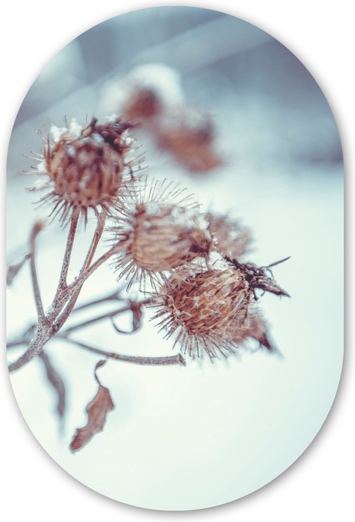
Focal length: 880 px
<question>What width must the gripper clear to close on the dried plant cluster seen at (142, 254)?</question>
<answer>about 64 mm</answer>
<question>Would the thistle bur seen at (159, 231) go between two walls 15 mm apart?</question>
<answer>no</answer>
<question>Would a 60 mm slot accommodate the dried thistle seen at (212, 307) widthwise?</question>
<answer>yes</answer>
